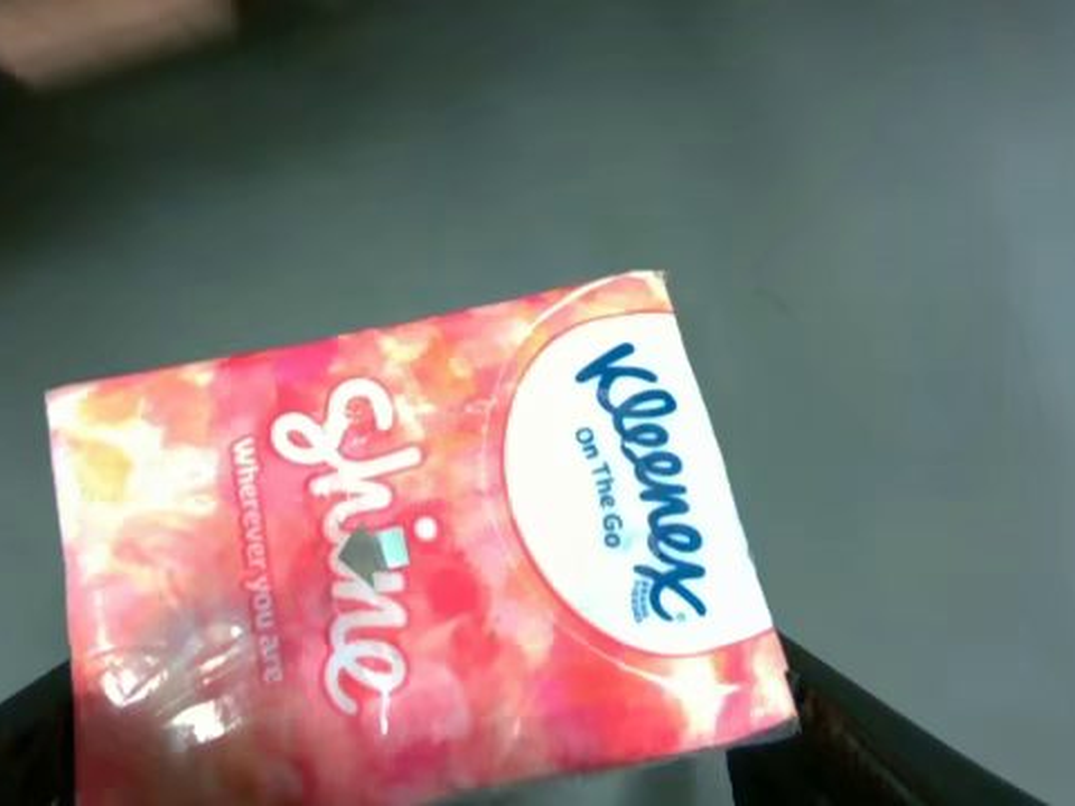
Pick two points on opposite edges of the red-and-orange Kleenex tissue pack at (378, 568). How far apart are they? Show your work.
Real size: about 6.9 cm
Endpoints: (70, 631), (731, 498)
Size in pixels = sqrt((731 - 70)^2 + (631 - 498)^2) = 674 px
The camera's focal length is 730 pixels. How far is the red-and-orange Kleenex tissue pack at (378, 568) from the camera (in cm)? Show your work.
Depth = focal length * real size / size in pixels = 730 * 6.9 / 674 = 7.5 cm
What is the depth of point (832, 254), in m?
0.126
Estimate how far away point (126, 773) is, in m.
0.068
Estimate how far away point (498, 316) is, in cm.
8.1
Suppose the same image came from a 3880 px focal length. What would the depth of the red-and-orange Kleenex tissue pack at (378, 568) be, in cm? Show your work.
Depth = focal length * real size / size in pixels = 3880 * 6.9 / 674 = 39.7 cm
